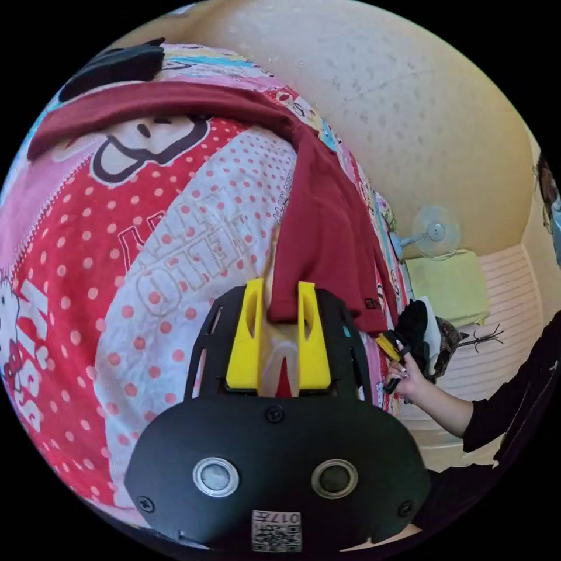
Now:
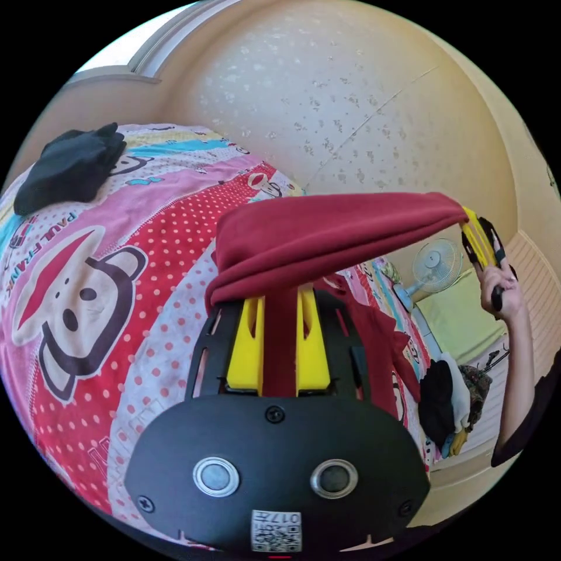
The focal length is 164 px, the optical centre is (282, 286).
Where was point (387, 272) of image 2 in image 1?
[386, 216]
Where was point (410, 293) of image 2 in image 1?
[403, 243]
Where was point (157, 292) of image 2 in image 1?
[224, 132]
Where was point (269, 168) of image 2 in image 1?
[292, 92]
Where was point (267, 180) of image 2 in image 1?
[292, 100]
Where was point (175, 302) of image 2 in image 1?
[237, 142]
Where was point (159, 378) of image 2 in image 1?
[224, 177]
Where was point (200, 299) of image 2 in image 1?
[254, 148]
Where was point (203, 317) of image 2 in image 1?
[257, 157]
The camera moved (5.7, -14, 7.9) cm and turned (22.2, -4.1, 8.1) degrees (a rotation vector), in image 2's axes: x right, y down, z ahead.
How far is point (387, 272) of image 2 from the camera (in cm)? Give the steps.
Match in image 1: (386, 216)
Lens distortion: too large to triangulate
Depth ≈ 126.0 cm
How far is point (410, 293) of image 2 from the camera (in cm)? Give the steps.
Match in image 1: (403, 243)
Lens distortion: too large to triangulate
Depth ≈ 125.5 cm
